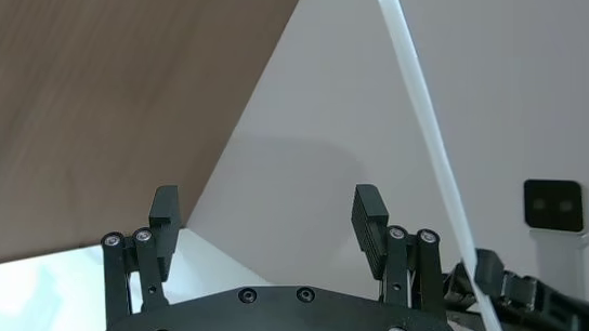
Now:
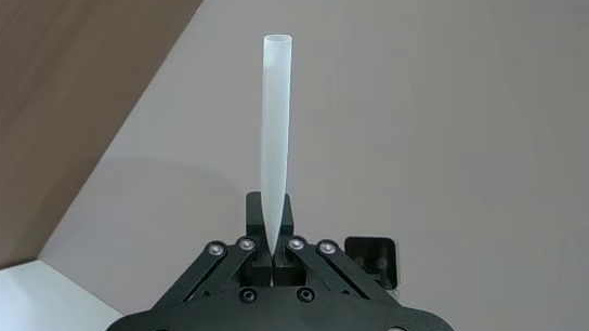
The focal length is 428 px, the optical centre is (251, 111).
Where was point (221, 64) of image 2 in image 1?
[336, 33]
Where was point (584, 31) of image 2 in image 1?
out of view
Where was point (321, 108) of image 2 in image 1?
[442, 61]
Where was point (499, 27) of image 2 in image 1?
out of view
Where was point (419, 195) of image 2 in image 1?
[568, 140]
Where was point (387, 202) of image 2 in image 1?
[528, 151]
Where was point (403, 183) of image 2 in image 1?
[546, 129]
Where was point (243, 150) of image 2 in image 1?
[366, 113]
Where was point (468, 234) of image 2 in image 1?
out of view
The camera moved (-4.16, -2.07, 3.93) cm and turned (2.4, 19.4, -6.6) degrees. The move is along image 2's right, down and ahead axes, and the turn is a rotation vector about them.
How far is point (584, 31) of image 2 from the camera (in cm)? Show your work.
In image 1: out of view, so can't triangulate
Depth by eye ≈ 57.8 cm
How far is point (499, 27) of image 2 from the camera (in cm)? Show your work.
In image 1: out of view, so can't triangulate
Depth by eye ≈ 60.0 cm
